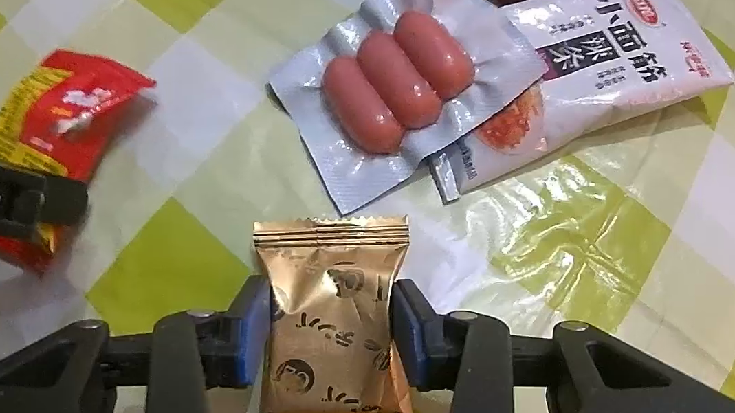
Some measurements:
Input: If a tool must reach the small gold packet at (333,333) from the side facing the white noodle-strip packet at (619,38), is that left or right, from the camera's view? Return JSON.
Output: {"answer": "right"}
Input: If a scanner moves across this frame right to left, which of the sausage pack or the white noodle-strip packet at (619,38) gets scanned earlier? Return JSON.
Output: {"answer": "the white noodle-strip packet"}
